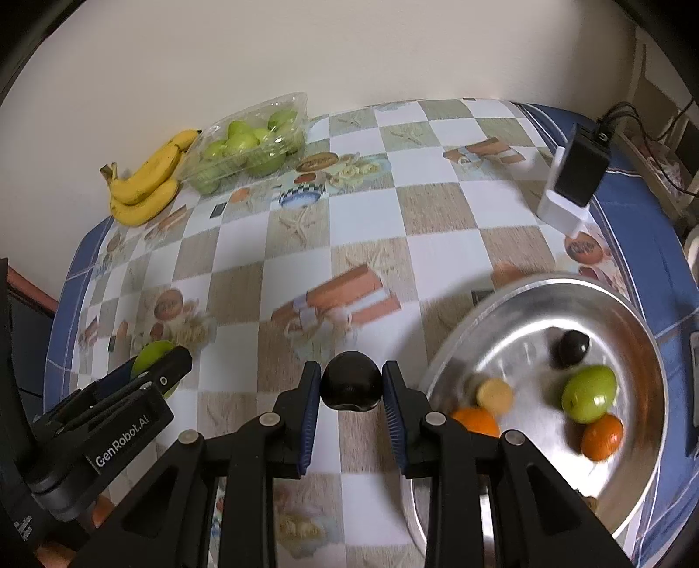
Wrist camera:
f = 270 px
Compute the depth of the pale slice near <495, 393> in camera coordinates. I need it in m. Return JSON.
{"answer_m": 0.143}
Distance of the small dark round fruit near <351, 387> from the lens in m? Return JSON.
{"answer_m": 0.111}
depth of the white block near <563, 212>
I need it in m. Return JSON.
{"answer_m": 0.173}
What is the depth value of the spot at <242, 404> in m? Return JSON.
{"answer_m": 0.195}
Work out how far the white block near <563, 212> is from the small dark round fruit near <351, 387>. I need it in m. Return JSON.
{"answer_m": 0.232}
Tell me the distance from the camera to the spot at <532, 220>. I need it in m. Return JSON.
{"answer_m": 0.201}
